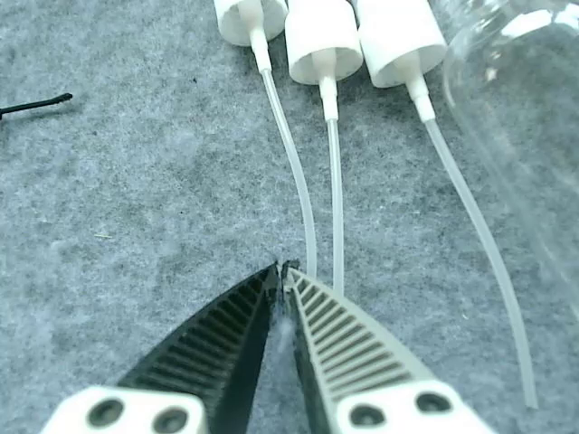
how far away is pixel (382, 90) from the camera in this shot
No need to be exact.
0.13 m.
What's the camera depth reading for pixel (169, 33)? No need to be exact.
0.15 m.
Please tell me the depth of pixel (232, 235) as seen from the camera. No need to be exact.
0.14 m.
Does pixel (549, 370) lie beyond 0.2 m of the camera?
No.
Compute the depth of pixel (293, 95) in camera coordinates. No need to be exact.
0.14 m.
